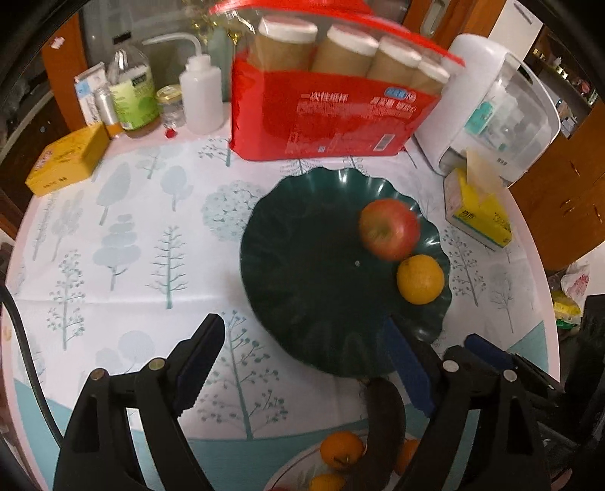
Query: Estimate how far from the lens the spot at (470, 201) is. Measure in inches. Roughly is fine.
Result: 11 inches from the camera.
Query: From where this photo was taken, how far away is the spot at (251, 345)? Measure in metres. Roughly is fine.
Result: Looks like 0.20 metres.
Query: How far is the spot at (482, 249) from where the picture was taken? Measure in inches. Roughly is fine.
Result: Its depth is about 12 inches.
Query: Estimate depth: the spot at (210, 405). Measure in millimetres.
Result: Approximately 171 millimetres.
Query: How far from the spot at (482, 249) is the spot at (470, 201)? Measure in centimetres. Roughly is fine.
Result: 10 centimetres
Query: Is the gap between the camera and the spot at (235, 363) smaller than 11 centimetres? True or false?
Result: False.
